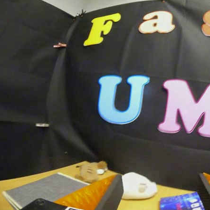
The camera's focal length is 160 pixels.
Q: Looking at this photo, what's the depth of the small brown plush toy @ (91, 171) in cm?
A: 79.5 cm
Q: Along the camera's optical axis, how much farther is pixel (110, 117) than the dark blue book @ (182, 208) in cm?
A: 60.8 cm
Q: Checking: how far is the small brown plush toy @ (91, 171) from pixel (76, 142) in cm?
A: 39.8 cm
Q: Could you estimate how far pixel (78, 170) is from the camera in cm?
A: 94.8 cm
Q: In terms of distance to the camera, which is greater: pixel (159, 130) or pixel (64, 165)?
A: pixel (64, 165)
